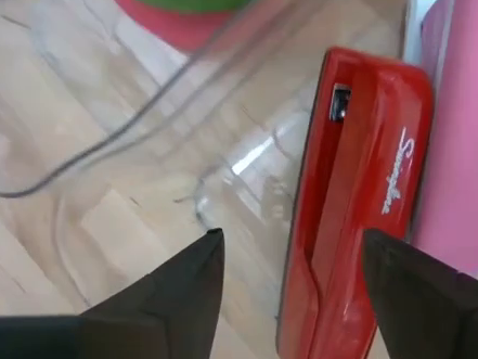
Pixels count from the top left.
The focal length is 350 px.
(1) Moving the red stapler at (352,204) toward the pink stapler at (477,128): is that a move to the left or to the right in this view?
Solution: right
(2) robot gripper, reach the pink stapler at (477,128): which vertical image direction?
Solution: up
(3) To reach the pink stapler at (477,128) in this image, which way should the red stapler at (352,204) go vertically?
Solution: up
